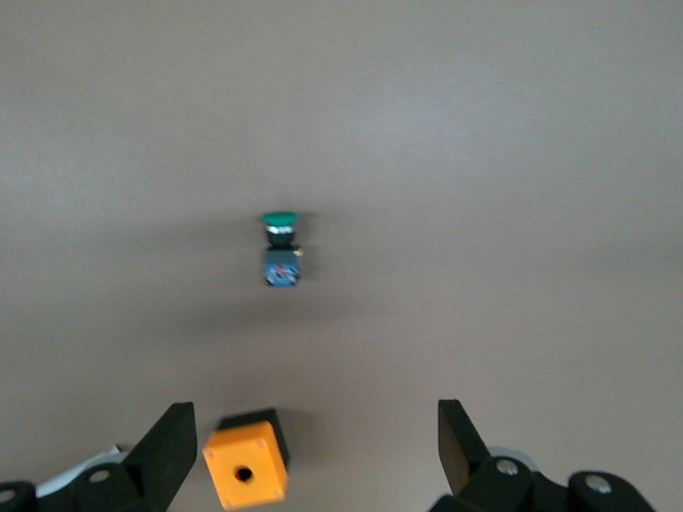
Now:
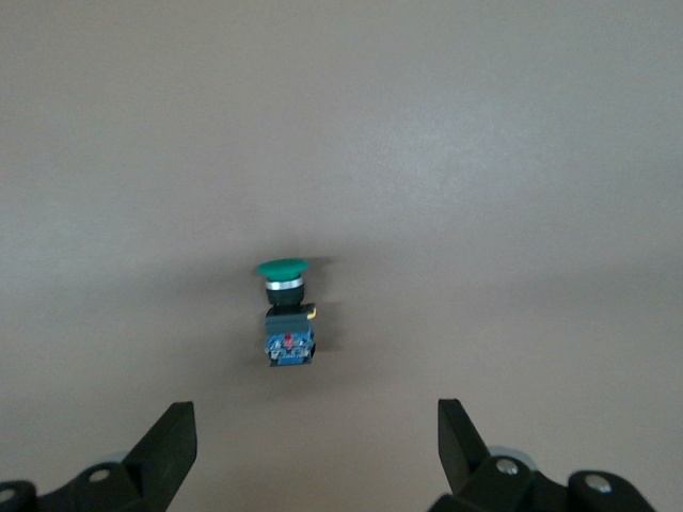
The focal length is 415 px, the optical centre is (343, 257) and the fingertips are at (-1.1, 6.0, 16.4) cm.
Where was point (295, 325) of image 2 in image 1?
[286, 259]
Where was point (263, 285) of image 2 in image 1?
[264, 228]
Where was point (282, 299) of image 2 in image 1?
[278, 239]
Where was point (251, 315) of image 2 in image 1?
[253, 249]
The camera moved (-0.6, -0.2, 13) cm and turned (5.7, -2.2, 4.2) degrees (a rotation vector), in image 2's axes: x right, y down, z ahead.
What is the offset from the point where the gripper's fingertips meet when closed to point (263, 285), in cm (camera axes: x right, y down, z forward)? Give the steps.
Match in image 1: (264, 228)
Lens distortion: small
Without the rotation = (264, 228) rotated by (-5.7, 2.2, -4.2) degrees = (280, 275)
Shift in x = 280 - 263 = 17 px
Pixels from centre = 280 - 343 = -63 px
Depth = (focal length × move right - pixels from centre × move ahead) / shift = (415 × (-0.6) - (-63) × 13) / 17 = (-249 - (-819)) / 17 = 570 / 17 = 33.5 cm
Right of the camera ≈ -6.6 cm
Down from the camera ≈ 2.2 cm
From the fingertips = (right, down, depth) - fingertips = (-6.6, 2.2, 33.5) - (-1.1, 6.0, 16.4) = (-5.5, -3.8, 17.1) cm
Between the fingers? no
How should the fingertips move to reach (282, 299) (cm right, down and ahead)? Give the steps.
Match in image 1: (278, 239)
Lens distortion: small, but the point shifts too little to triangulate reliably
Depth ≈ 31.6 cm
Right of the camera = (x - centre x) × depth / focal length = (282 - 343) × 31.6 / 415 = -4.6 cm
Down from the camera = (y - centre y) × depth / focal length = (299 - 257) × 31.6 / 415 = 3.2 cm
From the fingertips = (right, down, depth) - fingertips = (-4.6, 3.2, 31.6) - (-1.1, 6.0, 16.4) = (-3.5, -2.8, 15.2) cm
Between the fingers? no
